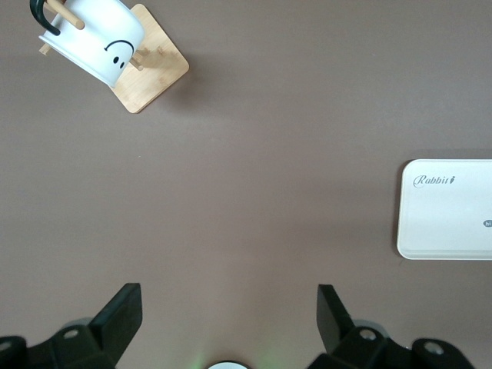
[request] Tell me how much farther the gripper must advance to line up with the cup.
[reply] 204mm
[request] How far do I need to slide sideways to line up with the cup?
[reply] 163mm to the left
[request] Should the gripper go up or down in the onboard camera view so it's aimed squarely at the cup?
[reply] up
